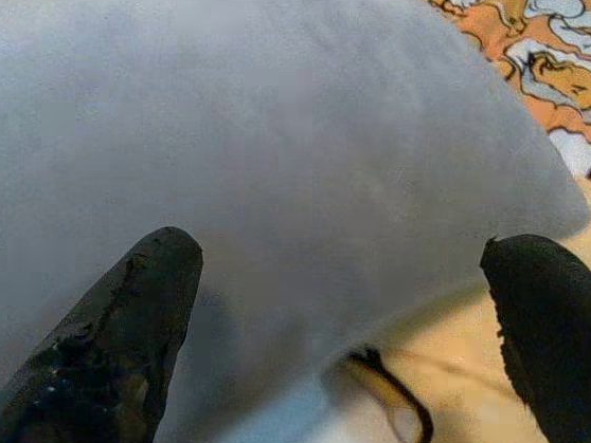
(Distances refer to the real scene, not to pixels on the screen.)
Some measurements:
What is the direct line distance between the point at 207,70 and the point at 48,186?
Approximately 59 mm.

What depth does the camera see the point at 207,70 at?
Approximately 140 mm.

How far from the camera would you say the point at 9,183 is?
Approximately 113 mm.

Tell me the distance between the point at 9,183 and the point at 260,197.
Approximately 66 mm.

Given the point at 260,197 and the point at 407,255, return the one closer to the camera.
The point at 260,197.

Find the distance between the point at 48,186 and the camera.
Approximately 115 mm.

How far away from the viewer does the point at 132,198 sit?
Approximately 120 mm.

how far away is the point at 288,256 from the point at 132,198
Approximately 48 mm.

